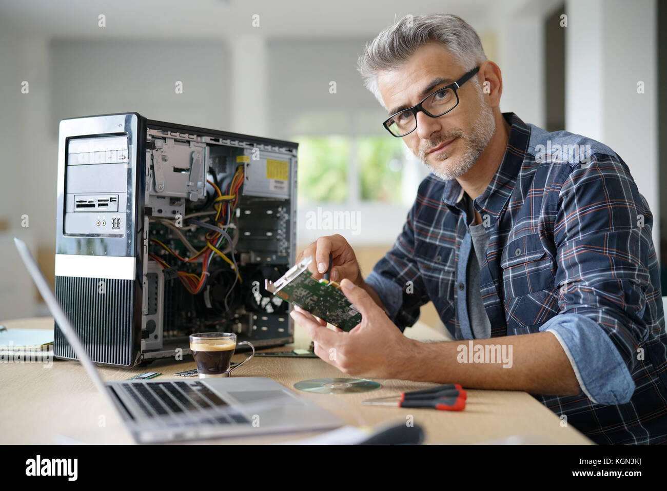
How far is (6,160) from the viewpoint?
19.9ft

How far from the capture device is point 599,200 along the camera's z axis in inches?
41.1

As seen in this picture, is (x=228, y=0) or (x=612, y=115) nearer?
(x=612, y=115)

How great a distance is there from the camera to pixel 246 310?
1383mm

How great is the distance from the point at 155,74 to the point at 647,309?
20.8ft

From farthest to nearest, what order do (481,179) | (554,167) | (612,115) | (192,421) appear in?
(612,115), (481,179), (554,167), (192,421)

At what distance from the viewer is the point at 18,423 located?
771mm

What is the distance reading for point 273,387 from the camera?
3.00 ft

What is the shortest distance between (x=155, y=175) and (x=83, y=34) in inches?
239

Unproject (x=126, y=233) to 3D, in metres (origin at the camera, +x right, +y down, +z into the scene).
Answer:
(-0.40, -0.02, 1.08)

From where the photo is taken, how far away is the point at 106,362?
1.12m

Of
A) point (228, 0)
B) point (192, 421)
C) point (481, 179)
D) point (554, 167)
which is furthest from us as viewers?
point (228, 0)

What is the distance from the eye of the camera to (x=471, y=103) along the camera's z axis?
135 centimetres

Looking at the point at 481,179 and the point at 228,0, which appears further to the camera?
the point at 228,0

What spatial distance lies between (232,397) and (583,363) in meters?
0.55

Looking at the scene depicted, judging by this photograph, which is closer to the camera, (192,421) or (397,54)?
(192,421)

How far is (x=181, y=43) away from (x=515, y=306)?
616cm

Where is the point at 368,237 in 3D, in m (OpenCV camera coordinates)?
(0.41, -0.09, 6.58)

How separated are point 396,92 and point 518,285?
0.54 meters

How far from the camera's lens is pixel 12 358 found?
121cm

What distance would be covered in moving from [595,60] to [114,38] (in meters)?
5.16

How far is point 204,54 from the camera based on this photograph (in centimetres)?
646

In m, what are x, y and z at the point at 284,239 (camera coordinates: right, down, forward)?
(-0.13, -0.01, 1.42)
